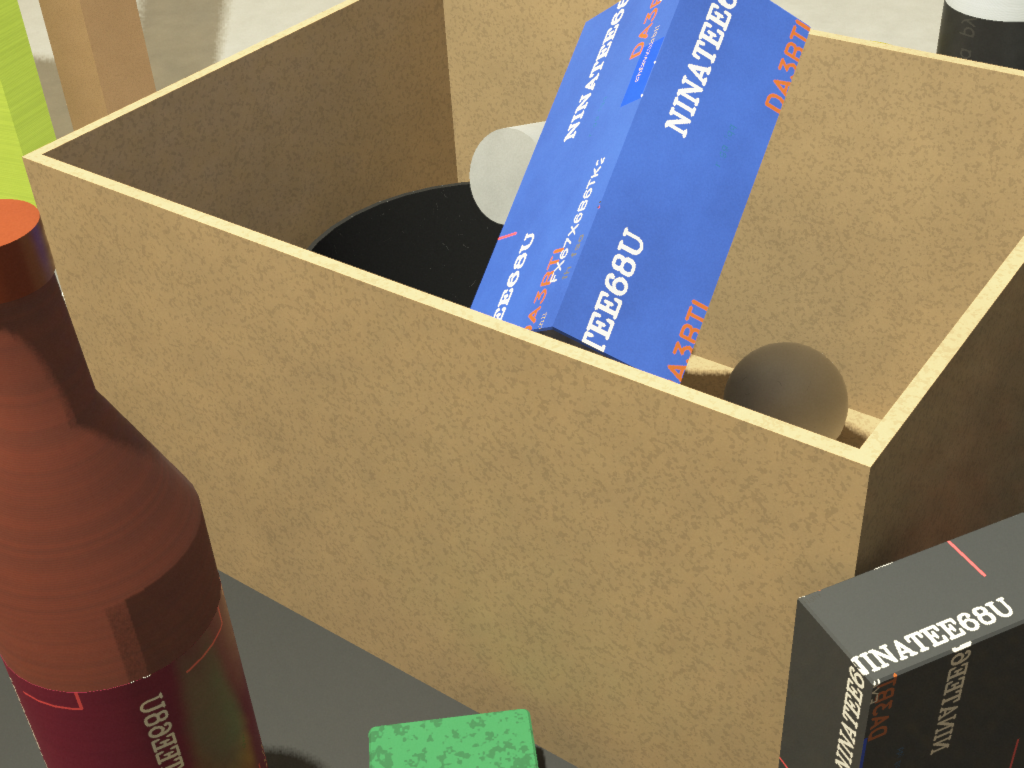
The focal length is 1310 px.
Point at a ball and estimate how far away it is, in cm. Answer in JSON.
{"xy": [791, 387], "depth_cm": 67.9}
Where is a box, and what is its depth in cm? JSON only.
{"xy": [643, 177], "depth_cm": 50.7}
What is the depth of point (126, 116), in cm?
61.6
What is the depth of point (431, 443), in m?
0.511
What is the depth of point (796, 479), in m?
0.406
